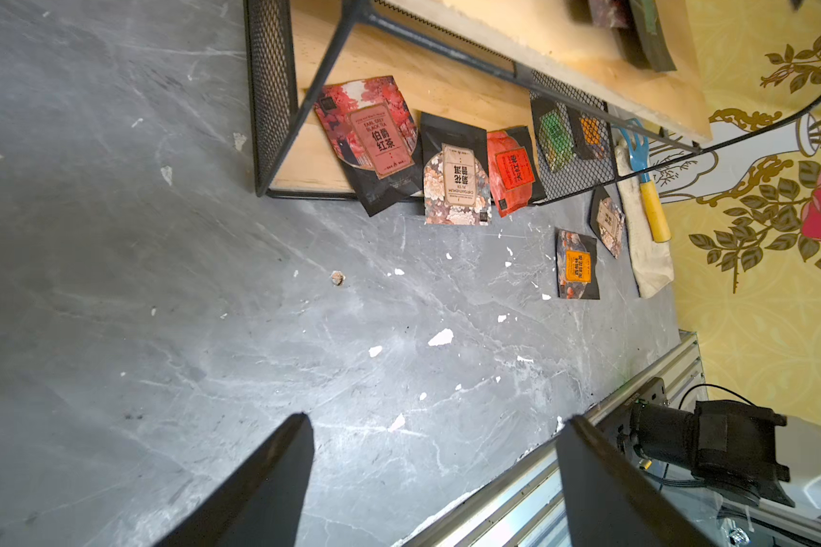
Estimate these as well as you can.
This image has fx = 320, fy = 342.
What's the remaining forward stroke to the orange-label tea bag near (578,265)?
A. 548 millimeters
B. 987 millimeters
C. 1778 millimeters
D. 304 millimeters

D. 304 millimeters

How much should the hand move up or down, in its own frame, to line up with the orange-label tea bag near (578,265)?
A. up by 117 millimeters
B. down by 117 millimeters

B. down by 117 millimeters

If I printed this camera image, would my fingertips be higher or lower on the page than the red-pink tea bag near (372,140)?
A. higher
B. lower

B. lower

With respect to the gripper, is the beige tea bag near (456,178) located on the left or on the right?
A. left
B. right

B. right

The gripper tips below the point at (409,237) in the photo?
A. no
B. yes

B. yes

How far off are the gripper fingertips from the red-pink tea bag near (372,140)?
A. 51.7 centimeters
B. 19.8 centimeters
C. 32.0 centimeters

B. 19.8 centimeters

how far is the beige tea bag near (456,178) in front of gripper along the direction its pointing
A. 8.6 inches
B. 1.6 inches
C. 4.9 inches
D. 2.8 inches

A. 8.6 inches

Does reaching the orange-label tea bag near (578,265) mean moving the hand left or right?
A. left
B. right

B. right

